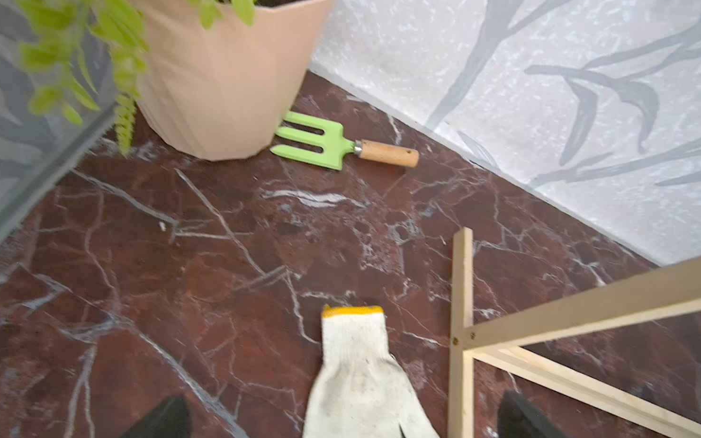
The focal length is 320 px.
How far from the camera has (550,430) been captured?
7.4cm

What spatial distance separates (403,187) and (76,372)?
1.229ft

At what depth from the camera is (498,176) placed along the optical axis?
0.515 m

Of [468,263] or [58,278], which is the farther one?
[468,263]

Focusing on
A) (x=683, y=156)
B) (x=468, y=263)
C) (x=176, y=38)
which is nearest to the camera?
(x=176, y=38)

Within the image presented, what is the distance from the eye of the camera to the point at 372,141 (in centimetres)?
41.7

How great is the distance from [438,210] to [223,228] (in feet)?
0.902

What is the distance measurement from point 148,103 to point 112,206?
0.316 ft

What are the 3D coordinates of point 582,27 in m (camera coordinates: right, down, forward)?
(0.266, -0.206, 0.381)

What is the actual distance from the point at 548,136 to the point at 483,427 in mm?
390

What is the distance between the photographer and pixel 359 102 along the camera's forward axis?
1.551 ft

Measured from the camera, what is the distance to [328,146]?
40.8cm

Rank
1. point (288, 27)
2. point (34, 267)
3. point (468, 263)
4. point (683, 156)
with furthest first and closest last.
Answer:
point (683, 156)
point (468, 263)
point (34, 267)
point (288, 27)

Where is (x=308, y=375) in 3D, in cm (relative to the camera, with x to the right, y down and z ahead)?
(-3.9, 13.6, 29.0)

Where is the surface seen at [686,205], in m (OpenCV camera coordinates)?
(0.525, -0.019, 0.516)

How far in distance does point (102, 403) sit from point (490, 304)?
399mm

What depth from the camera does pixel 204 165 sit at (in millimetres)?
342

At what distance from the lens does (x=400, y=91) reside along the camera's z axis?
499mm

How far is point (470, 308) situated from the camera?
358mm

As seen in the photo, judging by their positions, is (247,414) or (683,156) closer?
(247,414)

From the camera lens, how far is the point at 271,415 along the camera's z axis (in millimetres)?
265

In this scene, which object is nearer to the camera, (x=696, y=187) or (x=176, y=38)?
(x=176, y=38)

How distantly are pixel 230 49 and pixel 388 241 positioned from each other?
25.0 cm
